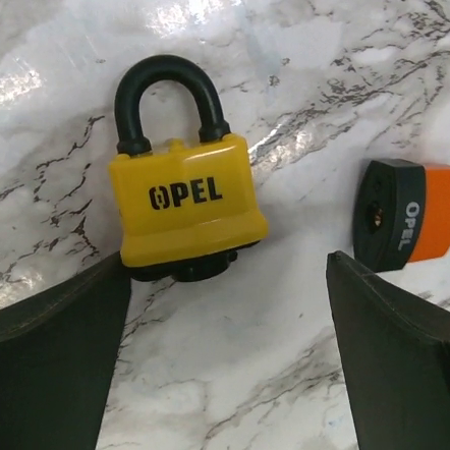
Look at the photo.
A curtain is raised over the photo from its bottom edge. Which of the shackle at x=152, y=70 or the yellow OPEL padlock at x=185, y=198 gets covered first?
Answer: the yellow OPEL padlock
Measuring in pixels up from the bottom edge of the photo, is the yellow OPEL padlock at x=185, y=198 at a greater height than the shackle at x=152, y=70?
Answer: no
